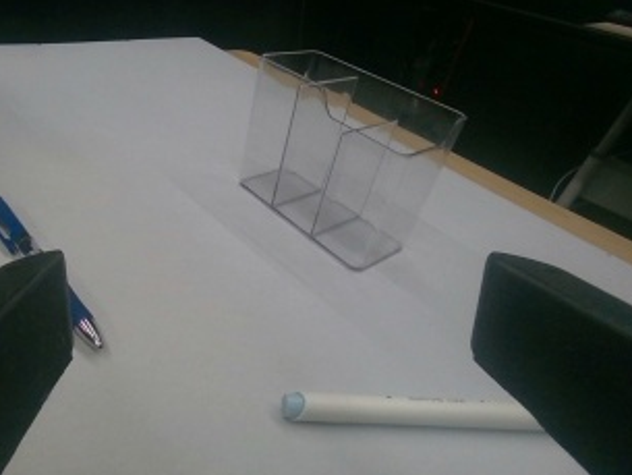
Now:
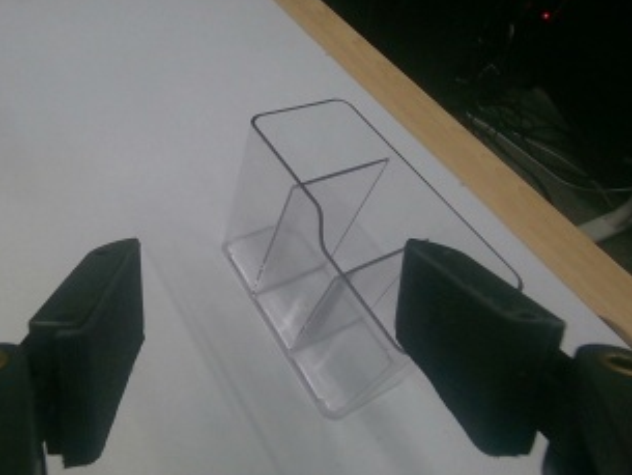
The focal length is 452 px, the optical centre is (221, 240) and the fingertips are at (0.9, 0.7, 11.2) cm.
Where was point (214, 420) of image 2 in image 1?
[266, 275]
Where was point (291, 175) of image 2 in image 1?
[296, 79]
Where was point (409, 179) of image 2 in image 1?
[377, 86]
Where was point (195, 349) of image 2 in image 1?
[238, 238]
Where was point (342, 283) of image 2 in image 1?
[353, 133]
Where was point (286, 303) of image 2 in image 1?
[300, 211]
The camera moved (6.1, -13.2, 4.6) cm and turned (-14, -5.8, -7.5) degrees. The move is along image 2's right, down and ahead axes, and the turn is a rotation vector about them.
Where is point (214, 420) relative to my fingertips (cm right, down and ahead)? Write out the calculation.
Match in image 1: (266, 275)
Lens distortion: small
With the camera's turn undone = (266, 275) rotated by (14, 5.8, 7.5) degrees = (316, 173)
Disparity in y = 173 - 420 = -247 px
Pixels from centre = 173 - 240 = -67 px
Depth = (focal length * move down - pixels from centre * move ahead) / disparity = (452 * (-13.2) - (-67) * 4.6) / (-247) = (-5966.4 - (-308.2)) / (-247) = -5658.2 / (-247) = 22.9 cm
Right of the camera = (x - centre x) * depth / focal length = (214 - 221) * 22.9 / 452 = -0.4 cm
Down from the camera = (y - centre y) * depth / focal length = (420 - 240) * 22.9 / 452 = 9.1 cm
From the fingertips = (right, down, depth) - fingertips = (-0.4, 9.1, 22.9) - (0.9, 0.7, 11.2) = (-1.3, 8.4, 11.7) cm
Between the fingers? no
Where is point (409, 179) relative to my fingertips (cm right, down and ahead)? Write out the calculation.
Match in image 1: (377, 86)
Lens distortion: small
With the camera's turn undone = (377, 86) rotated by (14, 5.8, 7.5) degrees = (484, -32)
Disparity in y = -32 - 179 = -211 px
Pixels from centre = -32 - 240 = -272 px
Depth = (focal length * move down - pixels from centre * move ahead) / disparity = (452 * (-13.2) - (-272) * 4.6) / (-211) = (-5966.4 - (-1251.2)) / (-211) = -4715.2 / (-211) = 22.3 cm
Right of the camera = (x - centre x) * depth / focal length = (409 - 221) * 22.3 / 452 = 9.3 cm
Down from the camera = (y - centre y) * depth / focal length = (179 - 240) * 22.3 / 452 = -3.0 cm
From the fingertips = (right, down, depth) - fingertips = (9.3, -3.0, 22.3) - (0.9, 0.7, 11.2) = (8.4, -3.7, 11.1) cm
Between the fingers? no
